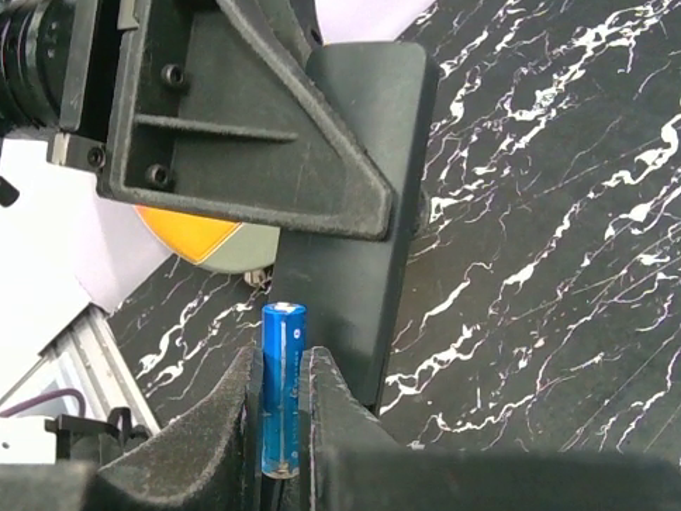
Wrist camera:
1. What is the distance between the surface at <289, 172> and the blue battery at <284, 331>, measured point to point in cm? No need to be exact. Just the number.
5
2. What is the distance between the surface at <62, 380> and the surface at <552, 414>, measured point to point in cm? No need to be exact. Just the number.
57
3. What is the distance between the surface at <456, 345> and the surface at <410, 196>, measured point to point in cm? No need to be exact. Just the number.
39
